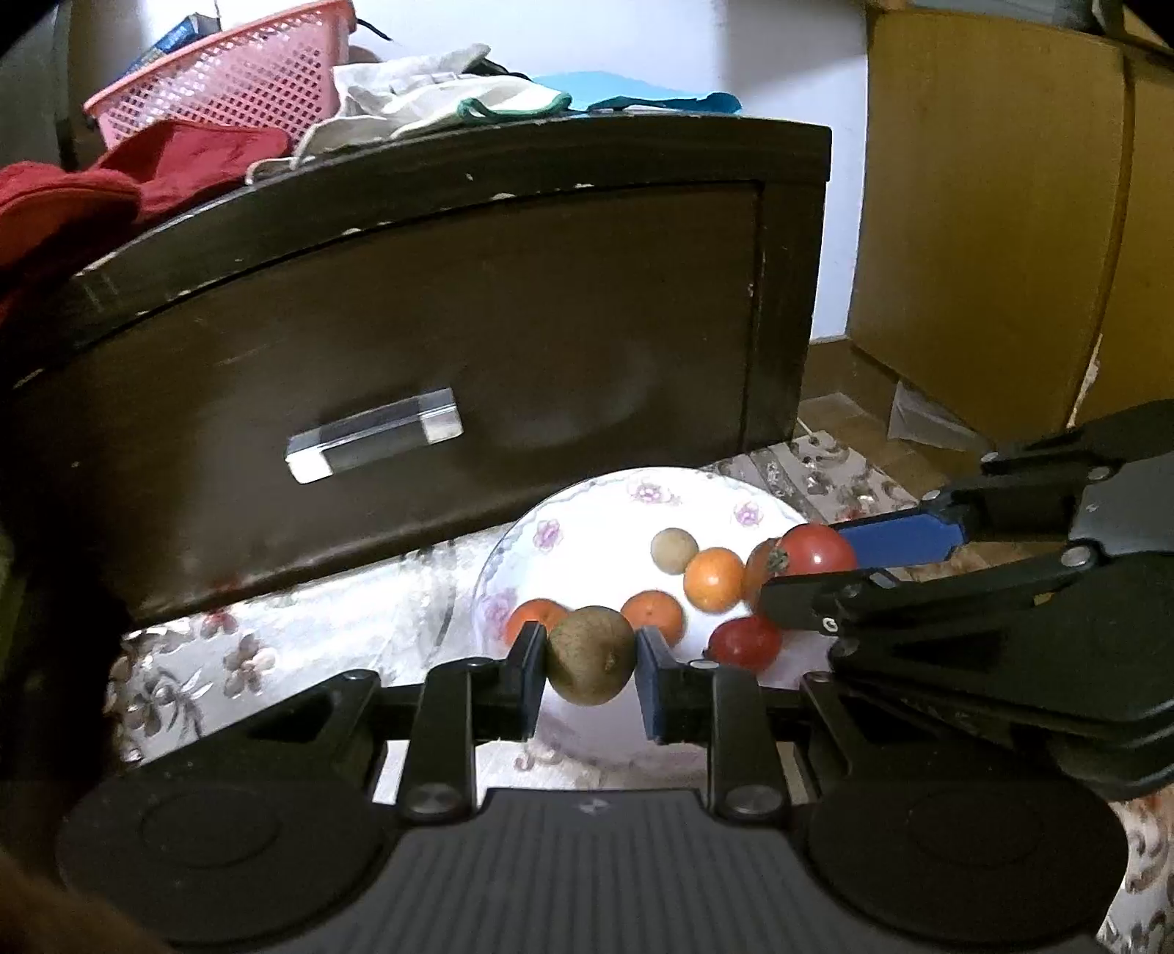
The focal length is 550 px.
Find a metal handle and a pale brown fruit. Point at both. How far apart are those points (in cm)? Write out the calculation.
Metal handle: pixel (374, 445), depth ≈ 25.3 cm
Pale brown fruit: pixel (673, 549), depth ≈ 28.1 cm
Gap across the image ≈ 15.8 cm
Depth gap = 28.1 - 25.3 = 2.8 cm
Distance = sqrt(gap across the image^2 + depth gap^2) = sqrt(15.8^2 + 2.8^2) = 16.0 cm
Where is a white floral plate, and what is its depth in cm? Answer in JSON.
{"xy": [587, 505], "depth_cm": 30.9}
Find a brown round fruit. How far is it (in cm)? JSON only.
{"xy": [592, 655], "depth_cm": 13.3}
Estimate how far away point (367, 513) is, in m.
0.297
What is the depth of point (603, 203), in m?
0.230
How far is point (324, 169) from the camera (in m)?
0.175
